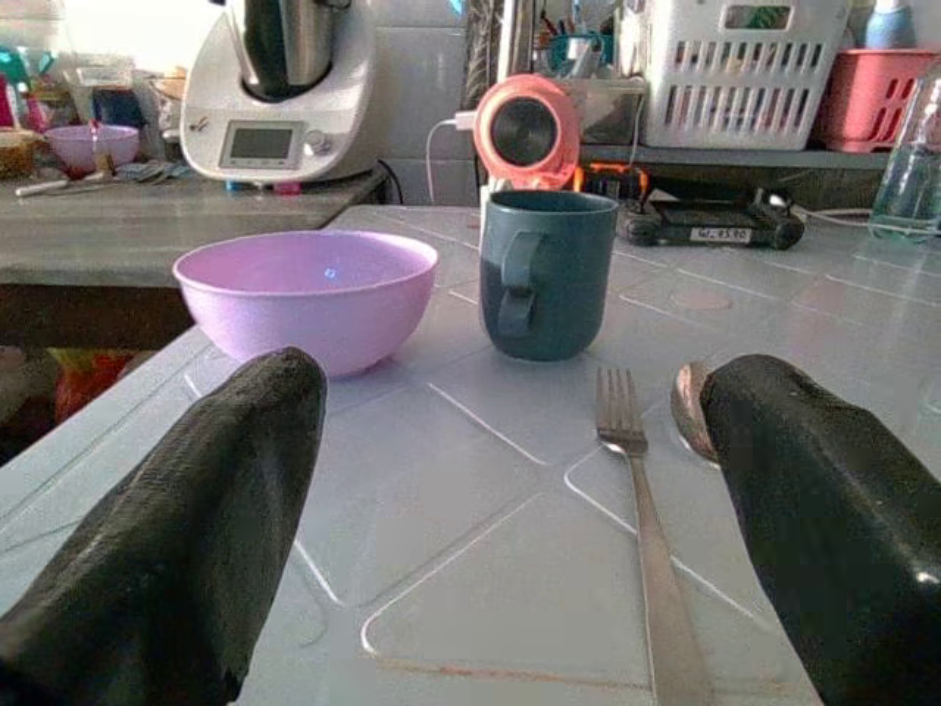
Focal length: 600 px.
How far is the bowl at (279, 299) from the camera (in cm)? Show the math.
Physical size ~ 11.9 cm
Endpoints: (184, 295), (425, 307)
Size in pixels = sqrt((425 - 184)**2 + (307 - 295)**2) = 241 px
Depth = focal length * physical size / size in pixels = 600 * 11.9 / 241 = 29.6 cm
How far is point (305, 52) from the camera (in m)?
0.889
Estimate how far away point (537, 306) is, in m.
0.327
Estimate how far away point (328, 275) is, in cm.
38.4
